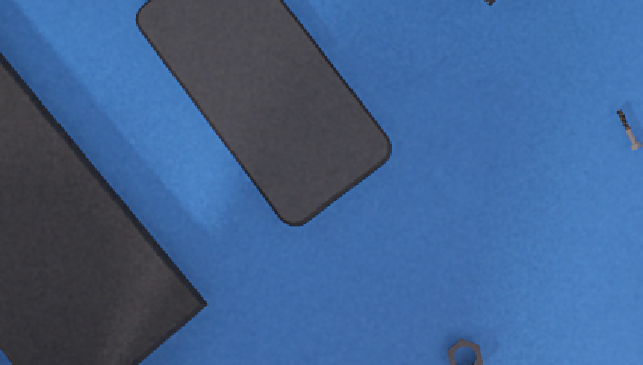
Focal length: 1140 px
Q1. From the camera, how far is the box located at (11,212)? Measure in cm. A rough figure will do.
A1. 58 centimeters.

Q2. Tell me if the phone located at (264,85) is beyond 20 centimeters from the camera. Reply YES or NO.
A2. YES.

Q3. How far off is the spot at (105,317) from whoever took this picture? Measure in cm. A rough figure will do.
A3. 56 centimeters.

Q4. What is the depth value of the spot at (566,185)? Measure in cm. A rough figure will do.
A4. 57 centimeters.

